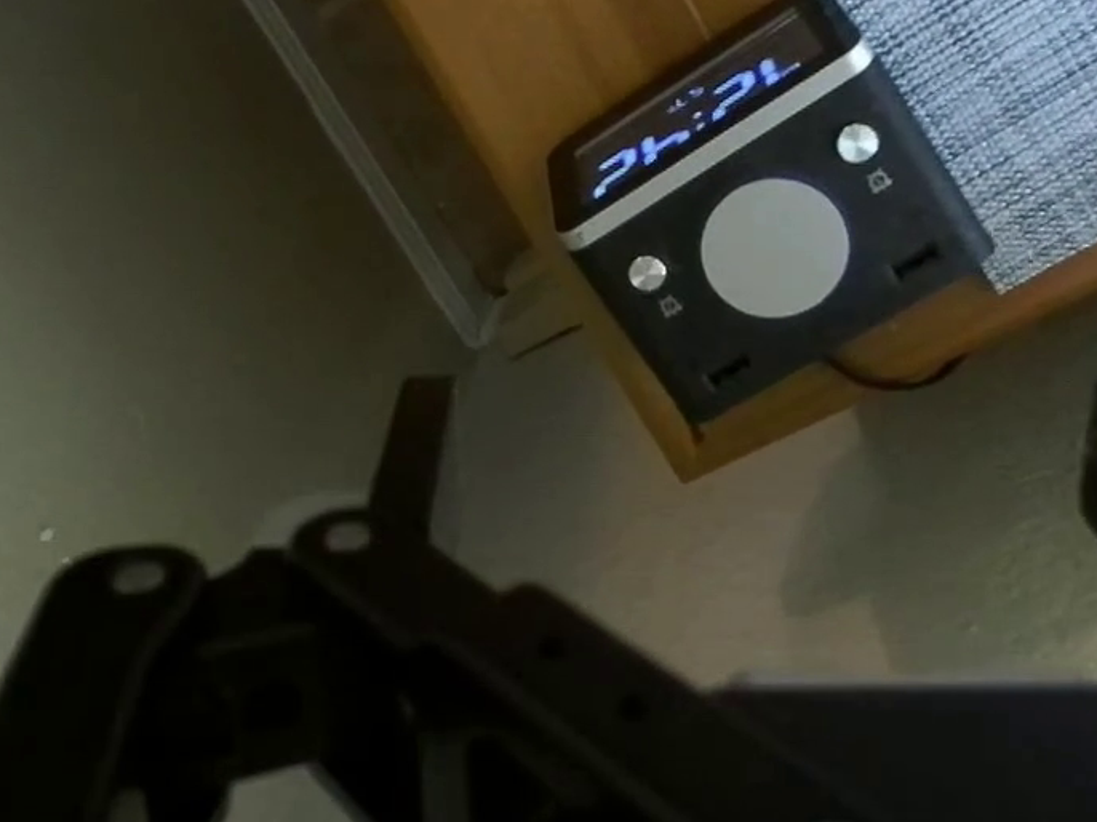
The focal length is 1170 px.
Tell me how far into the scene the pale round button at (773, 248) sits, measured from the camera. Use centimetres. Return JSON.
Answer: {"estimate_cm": 31.4}
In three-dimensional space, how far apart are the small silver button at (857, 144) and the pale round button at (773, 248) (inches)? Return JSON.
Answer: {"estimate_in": 1.4}
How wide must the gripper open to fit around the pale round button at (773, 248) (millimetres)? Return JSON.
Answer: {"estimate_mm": 39}
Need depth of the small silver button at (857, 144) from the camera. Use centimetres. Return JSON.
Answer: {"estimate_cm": 30.4}
